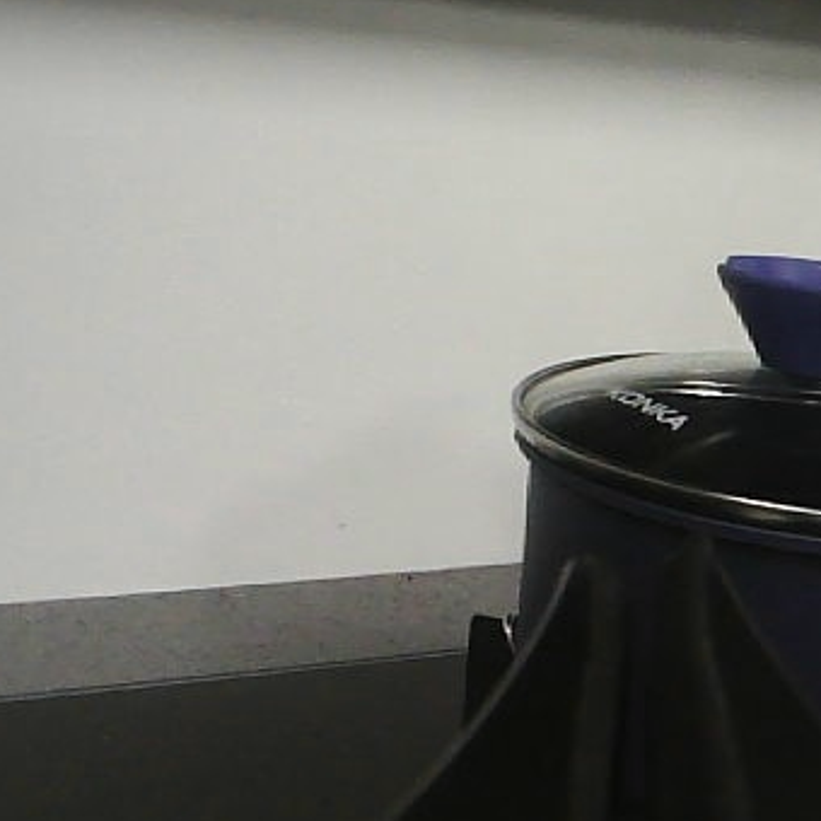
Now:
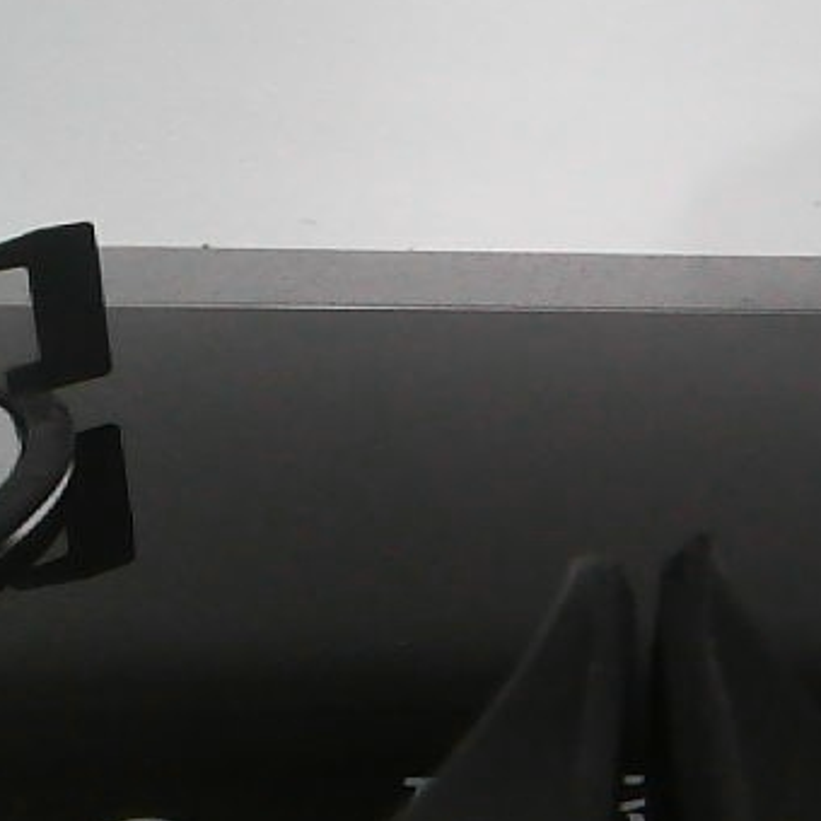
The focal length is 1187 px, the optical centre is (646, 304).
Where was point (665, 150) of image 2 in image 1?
[177, 484]
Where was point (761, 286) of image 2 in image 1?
[279, 625]
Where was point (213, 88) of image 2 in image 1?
out of view
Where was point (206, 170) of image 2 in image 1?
out of view
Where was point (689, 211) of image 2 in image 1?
[205, 543]
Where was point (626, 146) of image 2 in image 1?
[133, 482]
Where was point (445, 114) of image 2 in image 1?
out of view
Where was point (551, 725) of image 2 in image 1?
on the gripper
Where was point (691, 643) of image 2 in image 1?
on the gripper
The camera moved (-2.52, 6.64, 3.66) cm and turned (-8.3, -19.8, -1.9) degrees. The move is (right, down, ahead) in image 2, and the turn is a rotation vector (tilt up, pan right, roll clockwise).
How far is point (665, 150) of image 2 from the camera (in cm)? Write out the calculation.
In image 1: (177, 484)
Lens distortion: small
With the camera's turn undone = (177, 484) rotated by (8.3, 19.8, 1.9) degrees = (610, 295)
Parallax in y = 295 - 150 = 145 px
Pixels from centre = 295 - 304 = -9 px
Depth = (focal length * move down - pixels from centre * move ahead) / parallax = (1187 * 6.64 - (-9) * 3.66) / 145 = (7881.68 - (-32.94)) / 145 = 7914.62 / 145 = 54.6 cm
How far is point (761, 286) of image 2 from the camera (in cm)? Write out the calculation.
In image 1: (279, 625)
Lens distortion: small
With the camera's turn undone = (279, 625) rotated by (8.3, 19.8, 1.9) degrees = (698, 430)
Parallax in y = 430 - 286 = 144 px
Pixels from centre = 430 - 304 = 126 px
Depth = (focal length * move down - pixels from centre * move ahead) / parallax = (1187 * 6.64 - 126 * 3.66) / 144 = (7881.68 - 461.16) / 144 = 7420.52 / 144 = 51.5 cm
